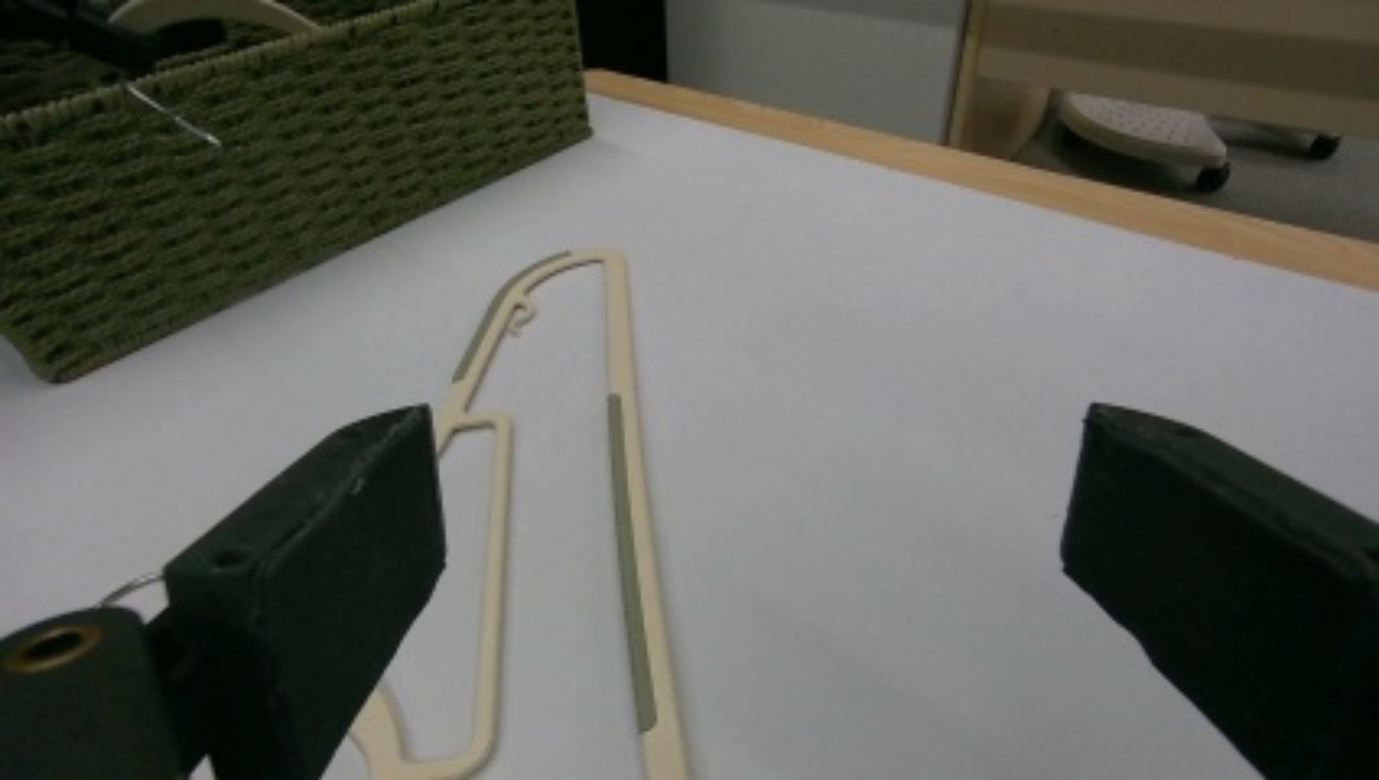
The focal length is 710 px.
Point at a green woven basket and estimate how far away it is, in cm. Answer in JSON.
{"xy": [372, 115], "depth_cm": 41.7}
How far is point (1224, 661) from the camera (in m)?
0.07
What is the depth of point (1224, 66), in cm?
114.2
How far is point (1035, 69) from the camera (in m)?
1.33
